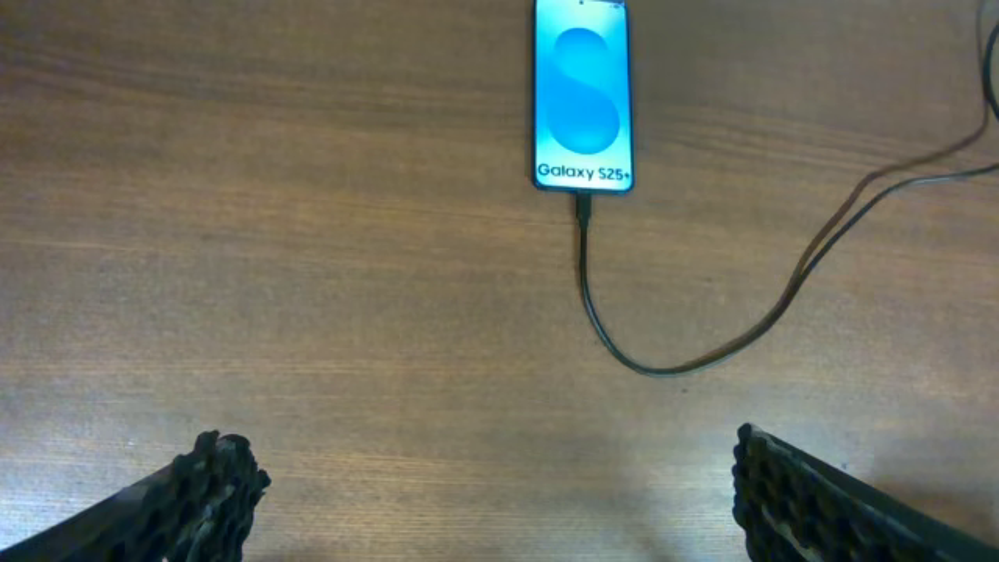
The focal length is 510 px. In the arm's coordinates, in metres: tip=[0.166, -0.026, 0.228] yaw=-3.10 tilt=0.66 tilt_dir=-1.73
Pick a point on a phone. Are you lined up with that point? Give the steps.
Phone: at (584, 155)
Where the gripper would land if lowered straight down: (438, 402)
Error right in the image ≈ 0.099 m
Error up in the image ≈ 0.177 m
Image right, in the arm's axes = (cos(yaw), sin(yaw)) = (cos(-3.10), sin(-3.10)) = (-0.999, -0.042)
Image up, in the arm's axes = (-sin(yaw), cos(yaw)) = (0.042, -0.999)
Move = error right × image right + error up × image up = 0.099 × (-0.999, -0.042) + 0.177 × (0.042, -0.999) = (-0.091, -0.181) m
Goal = tip + move = (0.166, -0.026) + (-0.091, -0.181) = (0.075, -0.207) m
Length of the move = √((-0.091)² + (-0.181)²) = 0.203 m
Lined up (within 0.02 m)? 0.203 ≥ 0.02, so no
